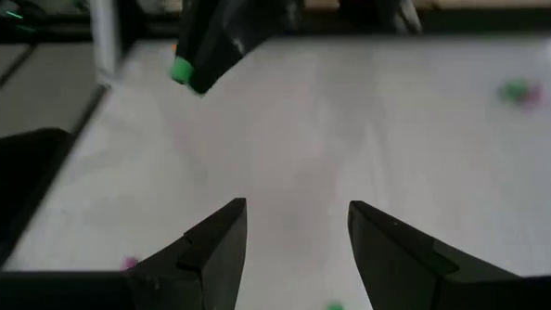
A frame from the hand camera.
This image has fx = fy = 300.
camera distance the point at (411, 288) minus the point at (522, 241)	-20 centimeters
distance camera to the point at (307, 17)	48 centimeters
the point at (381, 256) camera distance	8 centimeters
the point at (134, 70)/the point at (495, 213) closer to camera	the point at (495, 213)
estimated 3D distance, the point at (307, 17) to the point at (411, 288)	49 centimeters
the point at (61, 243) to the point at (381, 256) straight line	31 centimeters
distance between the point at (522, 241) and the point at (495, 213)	3 centimeters
